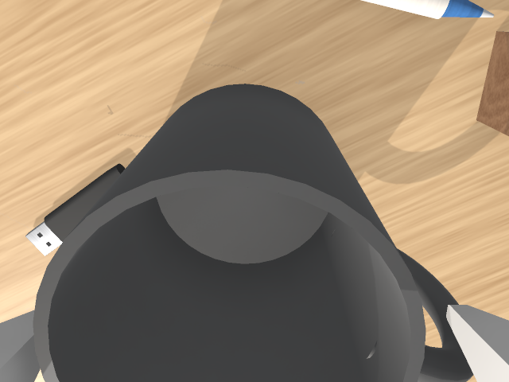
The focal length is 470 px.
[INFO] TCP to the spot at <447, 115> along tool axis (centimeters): 8.1
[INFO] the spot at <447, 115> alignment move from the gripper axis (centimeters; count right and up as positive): [7.7, 3.5]
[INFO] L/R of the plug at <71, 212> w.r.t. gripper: left
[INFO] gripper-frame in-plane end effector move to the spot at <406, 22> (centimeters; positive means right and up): [5.6, 7.0]
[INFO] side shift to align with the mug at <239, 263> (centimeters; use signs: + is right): -0.6
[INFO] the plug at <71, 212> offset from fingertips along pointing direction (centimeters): 7.5
